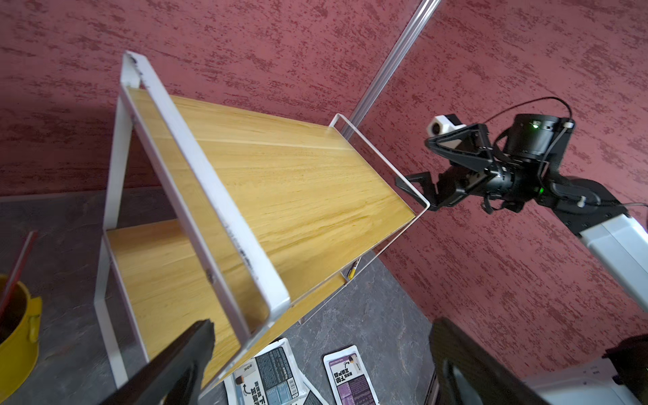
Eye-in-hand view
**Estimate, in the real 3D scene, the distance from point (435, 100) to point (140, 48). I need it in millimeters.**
Around 738 millimeters

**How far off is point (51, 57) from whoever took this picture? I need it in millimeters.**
Around 306 millimeters

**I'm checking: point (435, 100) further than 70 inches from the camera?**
Nope

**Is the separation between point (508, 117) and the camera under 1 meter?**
Yep

